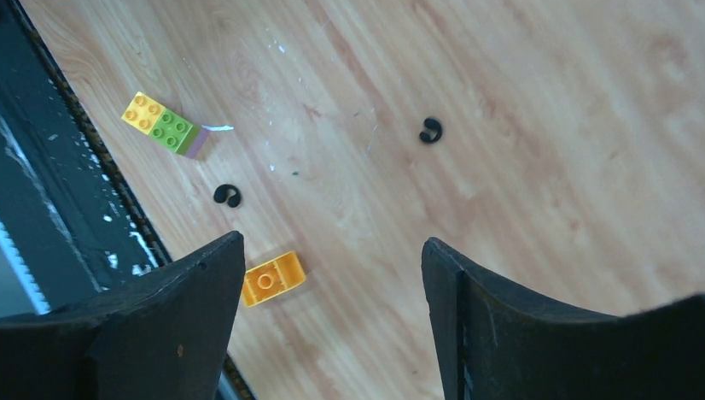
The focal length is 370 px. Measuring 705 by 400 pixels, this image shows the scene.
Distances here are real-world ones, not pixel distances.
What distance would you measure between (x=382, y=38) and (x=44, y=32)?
36.2 cm

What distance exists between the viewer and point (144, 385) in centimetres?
7.5

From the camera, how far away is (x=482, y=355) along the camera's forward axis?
8.3 cm

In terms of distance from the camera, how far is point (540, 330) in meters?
0.058

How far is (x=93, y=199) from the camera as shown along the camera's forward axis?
1.234 ft

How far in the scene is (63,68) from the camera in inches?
15.01

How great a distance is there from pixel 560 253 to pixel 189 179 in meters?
0.388

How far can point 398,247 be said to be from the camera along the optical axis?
37.5cm

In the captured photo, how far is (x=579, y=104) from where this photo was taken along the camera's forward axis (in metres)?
0.381

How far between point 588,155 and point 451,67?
0.554ft

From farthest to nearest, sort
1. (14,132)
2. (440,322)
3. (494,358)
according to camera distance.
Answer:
1. (14,132)
2. (440,322)
3. (494,358)

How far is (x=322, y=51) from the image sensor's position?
0.382 m

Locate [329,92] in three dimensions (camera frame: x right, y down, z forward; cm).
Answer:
(-2.4, -11.2, 38.1)

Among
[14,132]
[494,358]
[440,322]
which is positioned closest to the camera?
[494,358]

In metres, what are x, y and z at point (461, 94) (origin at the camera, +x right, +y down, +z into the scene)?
(0.113, -0.110, 0.381)

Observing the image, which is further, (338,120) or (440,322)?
(338,120)

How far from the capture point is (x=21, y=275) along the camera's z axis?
0.370 meters

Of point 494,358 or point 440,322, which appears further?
point 440,322

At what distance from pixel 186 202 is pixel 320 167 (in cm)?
14.4

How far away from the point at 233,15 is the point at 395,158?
0.229 metres

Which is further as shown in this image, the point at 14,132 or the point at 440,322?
the point at 14,132

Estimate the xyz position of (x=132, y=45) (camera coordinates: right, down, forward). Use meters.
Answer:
(-0.234, -0.164, 0.382)

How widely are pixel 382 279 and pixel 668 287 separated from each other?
0.952 feet
